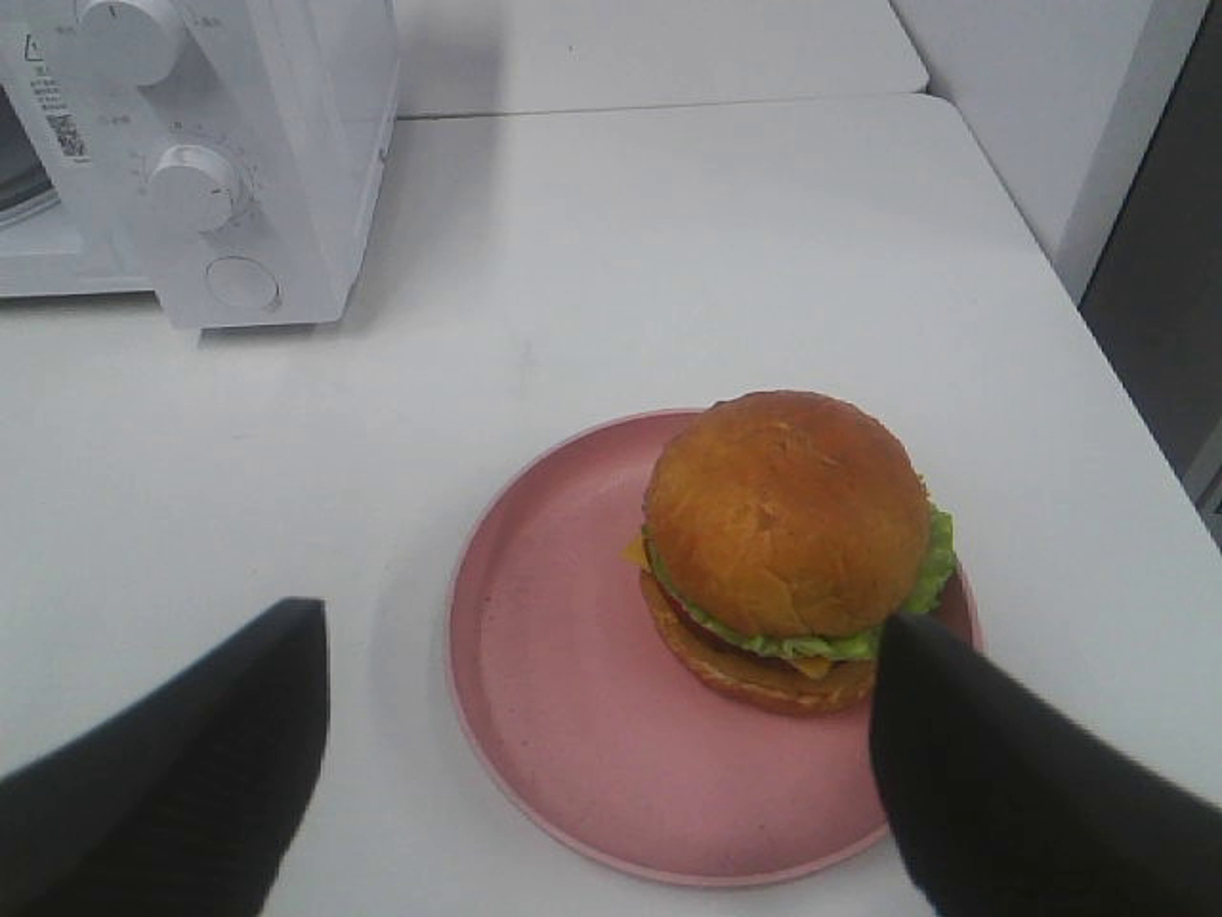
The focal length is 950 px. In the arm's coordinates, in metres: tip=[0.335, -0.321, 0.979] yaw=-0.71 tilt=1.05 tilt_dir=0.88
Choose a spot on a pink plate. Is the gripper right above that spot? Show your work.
Pink plate: pixel (556, 709)
Where the gripper would land: below the picture
Gap right in the picture ≈ -0.021 m
Gap up in the picture ≈ 0.091 m
Picture right, in the arm's axes = (cos(yaw), sin(yaw)) = (cos(-0.71), sin(-0.71)) = (0.758, -0.652)
Picture up, in the arm's axes = (-sin(yaw), cos(yaw)) = (0.652, 0.758)
Move = gap right × picture right + gap up × picture up = -0.021 × (0.758, -0.652) + 0.091 × (0.652, 0.758) = (0.043, 0.083) m
New position = tip + move = (0.335, -0.321) + (0.043, 0.083) = (0.378, -0.238) m
Length of the move = √(0.043² + 0.083²) = 0.093 m
Lined up (within 0.02 m)? 0.093 ≥ 0.02, so no
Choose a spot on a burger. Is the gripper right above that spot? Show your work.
Burger: pixel (787, 545)
Where the gripper would land: below the picture
Gap right in the picture ≈ 0.056 m
Gap up in the picture ≈ 0.109 m
Picture right, in the arm's axes = (cos(yaw), sin(yaw)) = (cos(-0.71), sin(-0.71)) = (0.758, -0.652)
Picture up, in the arm's axes = (-sin(yaw), cos(yaw)) = (0.652, 0.758)
Move = gap right × picture right + gap up × picture up = 0.056 × (0.758, -0.652) + 0.109 × (0.652, 0.758) = (0.114, 0.046) m
New position = tip + move = (0.335, -0.321) + (0.114, 0.046) = (0.449, -0.275) m
Length of the move = √(0.114² + 0.046²) = 0.123 m
Lined up (within 0.02 m)? 0.123 ≥ 0.02, so no
